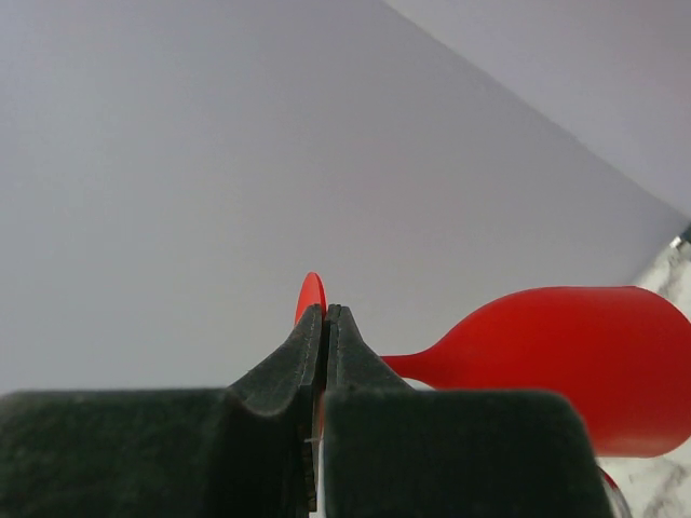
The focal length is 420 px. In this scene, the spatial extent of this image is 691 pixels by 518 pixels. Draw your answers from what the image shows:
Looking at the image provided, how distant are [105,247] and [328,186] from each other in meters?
0.257

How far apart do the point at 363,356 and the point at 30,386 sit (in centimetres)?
62.8

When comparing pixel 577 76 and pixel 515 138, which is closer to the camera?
pixel 577 76

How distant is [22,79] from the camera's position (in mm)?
381

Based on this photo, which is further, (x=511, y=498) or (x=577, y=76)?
(x=577, y=76)

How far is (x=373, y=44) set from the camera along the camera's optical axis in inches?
15.51

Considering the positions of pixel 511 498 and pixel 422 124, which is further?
pixel 422 124

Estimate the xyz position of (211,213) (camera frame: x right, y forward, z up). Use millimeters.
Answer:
(-149, 459, 53)

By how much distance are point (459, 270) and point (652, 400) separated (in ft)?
1.194

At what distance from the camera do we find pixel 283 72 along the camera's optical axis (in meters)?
0.398

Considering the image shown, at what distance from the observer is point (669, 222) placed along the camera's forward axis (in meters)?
0.528

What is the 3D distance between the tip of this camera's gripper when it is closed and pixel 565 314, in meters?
0.101

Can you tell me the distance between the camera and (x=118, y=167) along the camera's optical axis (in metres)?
0.425

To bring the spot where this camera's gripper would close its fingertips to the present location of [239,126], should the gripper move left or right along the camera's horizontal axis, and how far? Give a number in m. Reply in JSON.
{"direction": "left", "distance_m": 0.103}

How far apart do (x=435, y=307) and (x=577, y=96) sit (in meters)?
0.285

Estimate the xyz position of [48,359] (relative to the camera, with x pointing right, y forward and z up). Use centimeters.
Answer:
(-38.0, 52.9, -12.4)

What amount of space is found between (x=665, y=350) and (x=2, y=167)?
1.799ft

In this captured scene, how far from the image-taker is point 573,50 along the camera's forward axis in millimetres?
359

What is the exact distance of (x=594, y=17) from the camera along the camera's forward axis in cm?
32.8

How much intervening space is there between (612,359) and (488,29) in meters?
0.315

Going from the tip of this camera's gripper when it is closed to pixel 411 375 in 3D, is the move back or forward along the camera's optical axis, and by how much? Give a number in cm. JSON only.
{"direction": "forward", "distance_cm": 2.5}

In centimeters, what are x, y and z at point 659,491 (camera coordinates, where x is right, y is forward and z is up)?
(32.3, 43.5, -23.9)

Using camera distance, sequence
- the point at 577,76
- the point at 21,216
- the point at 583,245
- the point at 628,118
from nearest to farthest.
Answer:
1. the point at 577,76
2. the point at 628,118
3. the point at 21,216
4. the point at 583,245

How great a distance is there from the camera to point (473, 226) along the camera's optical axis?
49.9cm

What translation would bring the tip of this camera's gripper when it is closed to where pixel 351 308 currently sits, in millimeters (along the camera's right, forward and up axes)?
(9, 391, -39)

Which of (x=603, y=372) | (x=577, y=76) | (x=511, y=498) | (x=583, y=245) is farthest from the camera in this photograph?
(x=583, y=245)

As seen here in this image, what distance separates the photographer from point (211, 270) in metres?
0.492
